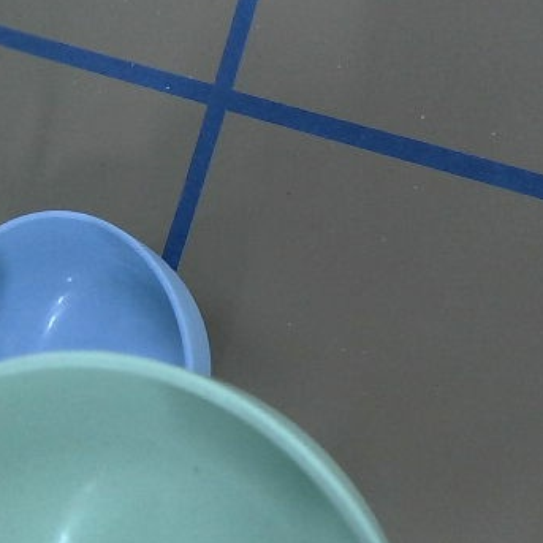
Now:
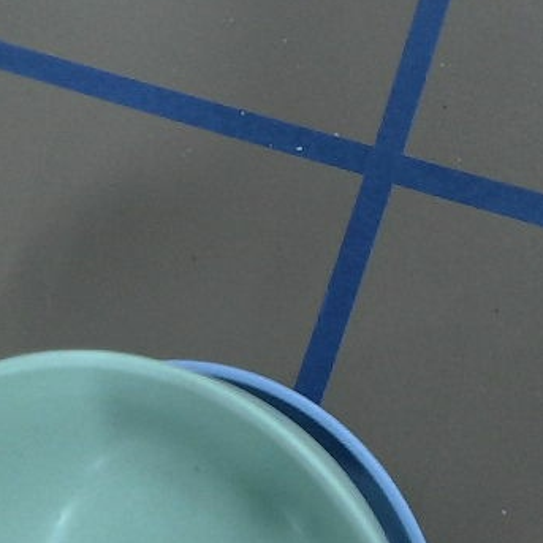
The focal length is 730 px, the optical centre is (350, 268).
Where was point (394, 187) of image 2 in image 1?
[227, 112]
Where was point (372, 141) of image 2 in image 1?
[213, 81]
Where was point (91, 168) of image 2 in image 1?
[37, 105]
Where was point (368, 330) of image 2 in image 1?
[209, 210]
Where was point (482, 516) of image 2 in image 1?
[277, 331]
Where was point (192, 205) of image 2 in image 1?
[100, 128]
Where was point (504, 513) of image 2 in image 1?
[290, 329]
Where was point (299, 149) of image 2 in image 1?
[167, 88]
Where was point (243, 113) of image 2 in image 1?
[131, 63]
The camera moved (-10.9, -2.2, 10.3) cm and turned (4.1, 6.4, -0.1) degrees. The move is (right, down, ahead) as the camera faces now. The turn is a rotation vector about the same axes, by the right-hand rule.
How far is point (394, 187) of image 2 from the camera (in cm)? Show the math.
Match in image 1: (227, 112)
Lens distortion: small
With the camera's turn undone = (227, 112) rotated by (-4.1, -6.4, 0.1) degrees = (144, 162)
Shift in x = 144 - 394 = -250 px
Pixels from centre = 144 - 350 = -206 px
Depth = (focal length × move right - pixels from centre × move ahead) / shift = (730 × (-10.9) - (-206) × 10.3) / (-250) = (-7957 - (-2121.8)) / (-250) = -5835.2 / (-250) = 23.3 cm
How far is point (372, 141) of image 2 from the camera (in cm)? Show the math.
Match in image 1: (213, 81)
Lens distortion: small
With the camera's turn undone = (213, 81) rotated by (-4.1, -6.4, 0.1) degrees = (130, 131)
Shift in x = 130 - 372 = -242 px
Pixels from centre = 130 - 350 = -220 px
Depth = (focal length × move right - pixels from centre × move ahead) / shift = (730 × (-10.9) - (-220) × 10.3) / (-242) = (-7957 - (-2266)) / (-242) = -5691 / (-242) = 23.5 cm
